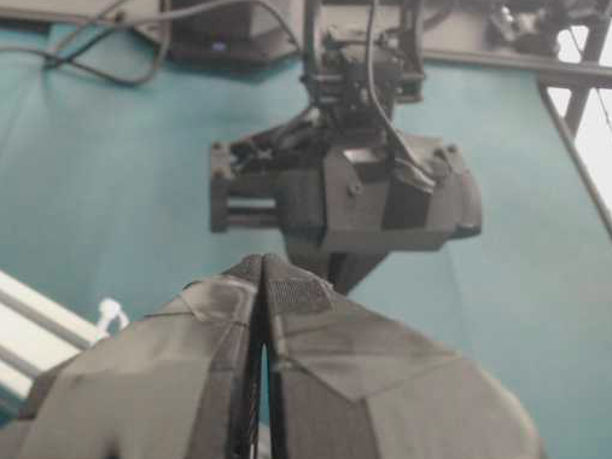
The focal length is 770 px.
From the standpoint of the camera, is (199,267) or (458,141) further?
(458,141)

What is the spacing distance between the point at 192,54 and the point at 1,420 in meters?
0.384

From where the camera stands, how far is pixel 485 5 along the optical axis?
2.861 ft

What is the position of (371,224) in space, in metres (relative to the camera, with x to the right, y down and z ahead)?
(0.031, -0.003, 0.369)

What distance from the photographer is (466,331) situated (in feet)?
1.658

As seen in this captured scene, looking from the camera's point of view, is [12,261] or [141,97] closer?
[12,261]

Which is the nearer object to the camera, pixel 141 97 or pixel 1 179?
pixel 1 179

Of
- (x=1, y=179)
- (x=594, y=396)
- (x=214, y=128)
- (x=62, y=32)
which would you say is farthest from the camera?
(x=62, y=32)

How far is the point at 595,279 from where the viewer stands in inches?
22.09

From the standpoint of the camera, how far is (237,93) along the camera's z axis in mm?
674

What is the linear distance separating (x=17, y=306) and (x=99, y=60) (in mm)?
312

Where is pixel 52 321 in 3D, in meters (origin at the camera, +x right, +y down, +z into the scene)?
(-0.143, 0.052, 0.429)

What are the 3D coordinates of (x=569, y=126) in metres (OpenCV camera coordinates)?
(0.240, -0.094, 0.711)

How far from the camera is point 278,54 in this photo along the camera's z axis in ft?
2.308

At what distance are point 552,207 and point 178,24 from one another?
36.5 cm

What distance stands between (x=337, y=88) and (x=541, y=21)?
0.517 metres

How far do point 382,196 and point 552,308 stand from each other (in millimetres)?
219

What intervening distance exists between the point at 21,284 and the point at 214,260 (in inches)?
5.11

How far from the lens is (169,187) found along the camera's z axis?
570 millimetres

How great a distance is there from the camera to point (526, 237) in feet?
1.921

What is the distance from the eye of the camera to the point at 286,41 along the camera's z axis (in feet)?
2.359

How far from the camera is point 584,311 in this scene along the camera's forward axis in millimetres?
535

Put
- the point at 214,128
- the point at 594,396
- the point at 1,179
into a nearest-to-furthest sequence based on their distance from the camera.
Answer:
the point at 594,396 < the point at 1,179 < the point at 214,128
